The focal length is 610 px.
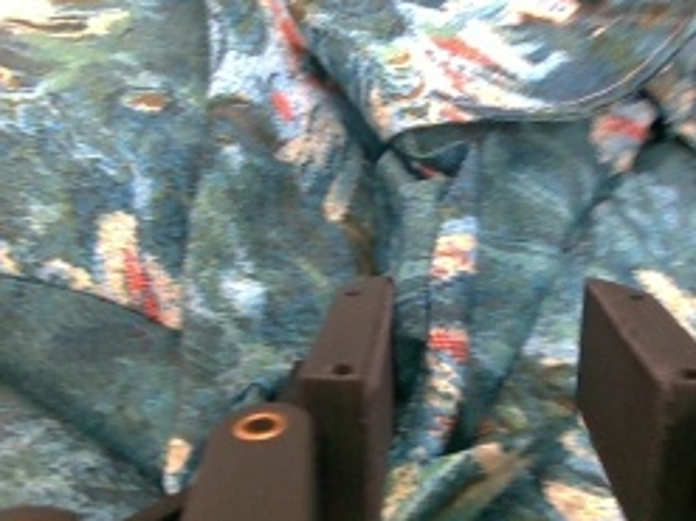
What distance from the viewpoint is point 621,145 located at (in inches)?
6.61

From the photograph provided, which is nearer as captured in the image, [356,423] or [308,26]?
[356,423]

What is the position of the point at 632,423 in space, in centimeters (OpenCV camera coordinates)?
(3.7, 2.1, 7.4)

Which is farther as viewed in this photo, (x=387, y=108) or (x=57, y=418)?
(x=387, y=108)

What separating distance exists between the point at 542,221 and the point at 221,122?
8.3 centimetres

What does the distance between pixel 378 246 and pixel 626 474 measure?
82 millimetres

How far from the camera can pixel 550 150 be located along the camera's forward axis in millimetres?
158

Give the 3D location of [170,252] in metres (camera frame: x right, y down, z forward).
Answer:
(-0.037, -0.002, 0.138)

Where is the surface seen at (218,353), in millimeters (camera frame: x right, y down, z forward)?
(-25, 18, 124)

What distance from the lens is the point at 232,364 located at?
12.2 cm

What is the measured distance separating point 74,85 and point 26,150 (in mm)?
25

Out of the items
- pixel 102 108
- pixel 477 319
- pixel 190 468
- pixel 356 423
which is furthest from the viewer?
pixel 102 108

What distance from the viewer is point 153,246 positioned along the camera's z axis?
139 mm

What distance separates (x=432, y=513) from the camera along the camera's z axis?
0.107 metres

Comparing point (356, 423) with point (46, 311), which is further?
point (46, 311)

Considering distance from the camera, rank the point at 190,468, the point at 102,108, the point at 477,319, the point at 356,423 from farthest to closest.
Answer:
the point at 102,108 → the point at 477,319 → the point at 190,468 → the point at 356,423

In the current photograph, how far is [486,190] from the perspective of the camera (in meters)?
0.147

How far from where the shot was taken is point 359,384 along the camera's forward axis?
7.1cm

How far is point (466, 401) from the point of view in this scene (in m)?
0.116

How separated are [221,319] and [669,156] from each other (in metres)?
0.148

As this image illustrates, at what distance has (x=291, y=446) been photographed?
0.065m

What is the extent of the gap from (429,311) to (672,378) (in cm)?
5.4

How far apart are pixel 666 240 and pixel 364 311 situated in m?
0.116
